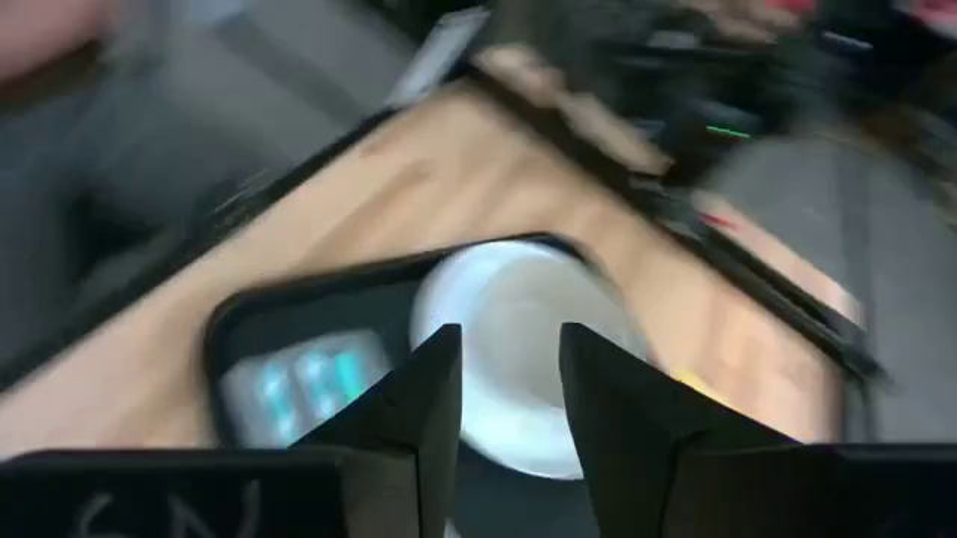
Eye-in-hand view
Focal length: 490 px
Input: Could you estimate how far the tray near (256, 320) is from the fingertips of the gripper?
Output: 393 mm
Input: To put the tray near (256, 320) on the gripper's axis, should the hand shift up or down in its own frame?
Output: down
